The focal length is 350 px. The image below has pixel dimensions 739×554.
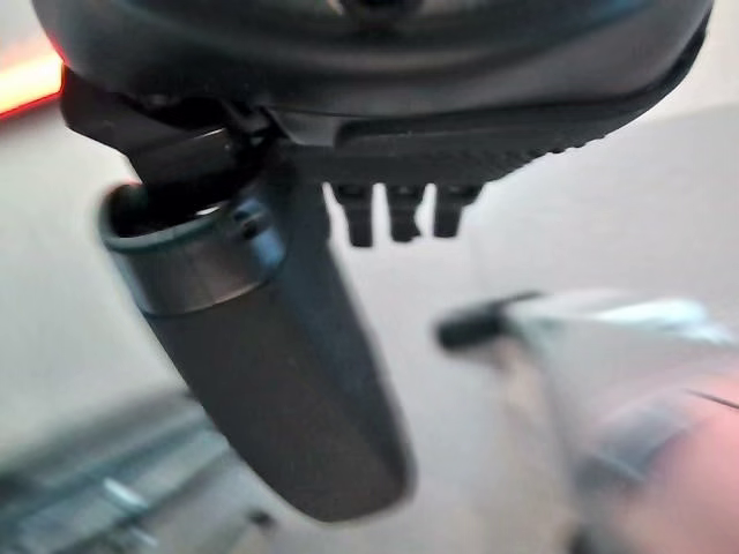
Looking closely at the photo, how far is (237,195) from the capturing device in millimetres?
55

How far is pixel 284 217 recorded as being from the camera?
0.061m

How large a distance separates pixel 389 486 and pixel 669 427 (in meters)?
0.197

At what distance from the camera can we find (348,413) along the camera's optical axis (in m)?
0.068

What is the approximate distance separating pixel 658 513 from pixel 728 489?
1.45 inches

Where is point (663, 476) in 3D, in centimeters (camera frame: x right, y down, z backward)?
(15.3, 9.7, -17.9)

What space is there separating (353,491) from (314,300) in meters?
0.047

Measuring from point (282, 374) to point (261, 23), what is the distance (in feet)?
0.170

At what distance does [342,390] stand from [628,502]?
220mm

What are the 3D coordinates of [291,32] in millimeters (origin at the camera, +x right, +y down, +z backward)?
(-9, -31, -42)

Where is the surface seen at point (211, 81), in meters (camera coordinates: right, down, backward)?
(-0.021, -0.027, -0.046)

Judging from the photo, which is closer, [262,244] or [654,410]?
[262,244]

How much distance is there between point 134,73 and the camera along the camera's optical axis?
45 mm

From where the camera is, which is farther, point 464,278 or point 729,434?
point 464,278

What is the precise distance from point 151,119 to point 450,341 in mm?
549

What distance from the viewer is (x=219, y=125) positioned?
0.173ft

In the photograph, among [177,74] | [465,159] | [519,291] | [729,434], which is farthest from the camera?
[519,291]

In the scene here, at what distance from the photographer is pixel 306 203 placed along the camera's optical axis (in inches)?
2.63

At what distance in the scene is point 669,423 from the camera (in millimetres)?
192

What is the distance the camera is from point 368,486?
8.0 centimetres

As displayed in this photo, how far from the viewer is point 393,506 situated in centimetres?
8.4

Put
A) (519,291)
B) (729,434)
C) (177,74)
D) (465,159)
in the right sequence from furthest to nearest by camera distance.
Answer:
(519,291), (729,434), (465,159), (177,74)

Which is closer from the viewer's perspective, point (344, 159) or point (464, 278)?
point (344, 159)
